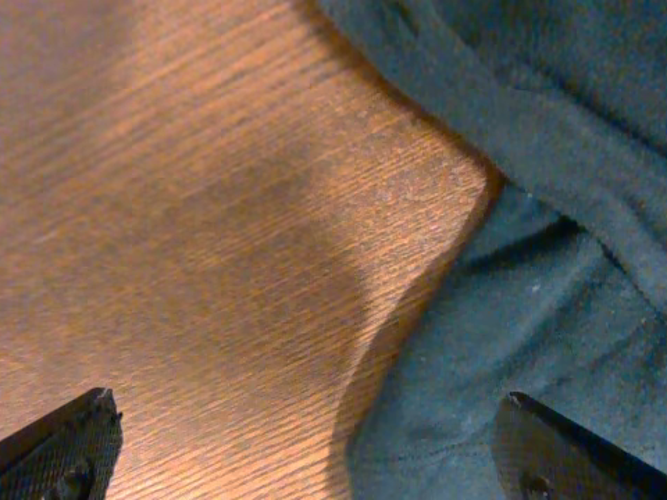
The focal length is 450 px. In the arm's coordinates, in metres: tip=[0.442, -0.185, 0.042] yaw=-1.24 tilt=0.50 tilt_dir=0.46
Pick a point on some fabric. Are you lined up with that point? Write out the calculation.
Fabric: at (589, 314)
Going straight down, the gripper lands at: (316, 367)
Offset right in the picture ≈ 0.085 m
Offset up in the picture ≈ 0.019 m
Picture right, in the arm's axes = (cos(yaw), sin(yaw)) = (cos(-1.24), sin(-1.24)) = (0.325, -0.946)
Picture up, in the arm's axes = (-sin(yaw), cos(yaw)) = (0.946, 0.325)
Move = offset right × picture right + offset up × picture up = 0.085 × (0.325, -0.946) + 0.019 × (0.946, 0.325) = (0.046, -0.074) m
Target = tip + move = (0.442, -0.185) + (0.046, -0.074) = (0.488, -0.259) m
Distance to move = √(0.046² + (-0.074)²) = 0.087 m
Lined up (within 0.02 m)? 0.087 ≥ 0.02, so no
